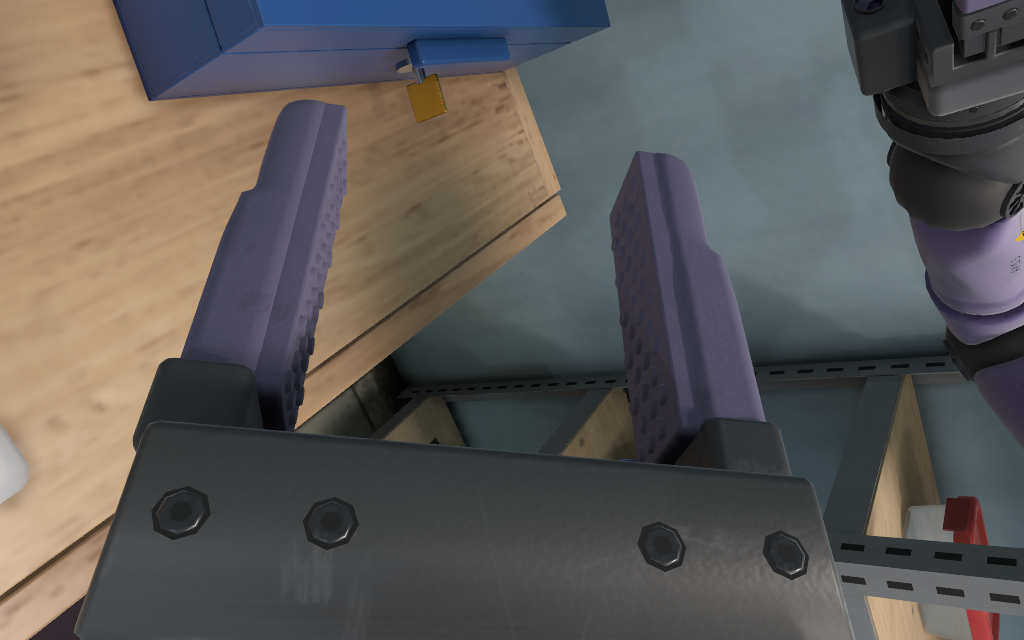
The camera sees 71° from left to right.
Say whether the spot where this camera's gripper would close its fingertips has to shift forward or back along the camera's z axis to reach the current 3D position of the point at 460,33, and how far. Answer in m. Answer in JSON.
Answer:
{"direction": "forward", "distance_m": 0.212}

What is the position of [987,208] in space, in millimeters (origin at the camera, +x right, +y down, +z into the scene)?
(227, -53, 341)

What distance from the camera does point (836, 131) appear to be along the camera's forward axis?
816 mm

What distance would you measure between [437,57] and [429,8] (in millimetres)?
25

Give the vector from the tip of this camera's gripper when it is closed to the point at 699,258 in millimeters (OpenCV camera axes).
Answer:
(33, 18, -18)

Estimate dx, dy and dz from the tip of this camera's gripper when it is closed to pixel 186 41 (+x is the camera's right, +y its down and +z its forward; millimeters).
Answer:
(-120, -79, 146)

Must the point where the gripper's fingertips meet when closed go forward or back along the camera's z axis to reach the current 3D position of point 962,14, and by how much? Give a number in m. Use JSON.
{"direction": "forward", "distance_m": 0.117}

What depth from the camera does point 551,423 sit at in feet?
4.279

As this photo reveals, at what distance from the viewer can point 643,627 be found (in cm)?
6.4

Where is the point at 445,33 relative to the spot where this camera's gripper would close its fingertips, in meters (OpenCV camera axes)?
(-0.026, -0.105, 0.203)

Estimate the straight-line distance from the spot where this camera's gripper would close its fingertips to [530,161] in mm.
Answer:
389

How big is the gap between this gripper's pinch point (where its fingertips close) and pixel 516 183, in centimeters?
37.0

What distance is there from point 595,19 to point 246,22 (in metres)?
0.233

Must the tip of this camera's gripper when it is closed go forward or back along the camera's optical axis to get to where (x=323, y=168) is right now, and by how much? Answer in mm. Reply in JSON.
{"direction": "back", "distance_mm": 20}

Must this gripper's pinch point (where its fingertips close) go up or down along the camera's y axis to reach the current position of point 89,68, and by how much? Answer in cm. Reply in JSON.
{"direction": "up", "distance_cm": 7.2}

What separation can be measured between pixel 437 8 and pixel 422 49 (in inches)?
0.75

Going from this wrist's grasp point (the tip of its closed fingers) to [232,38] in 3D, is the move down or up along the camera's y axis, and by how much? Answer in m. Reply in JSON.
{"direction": "up", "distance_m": 0.073}

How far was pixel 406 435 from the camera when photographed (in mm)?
1339

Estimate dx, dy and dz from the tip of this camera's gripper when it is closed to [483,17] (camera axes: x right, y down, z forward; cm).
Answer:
(-0.9, -11.5, 21.1)

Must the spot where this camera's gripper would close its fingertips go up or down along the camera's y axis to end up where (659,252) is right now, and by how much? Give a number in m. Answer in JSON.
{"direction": "down", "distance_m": 0.017}
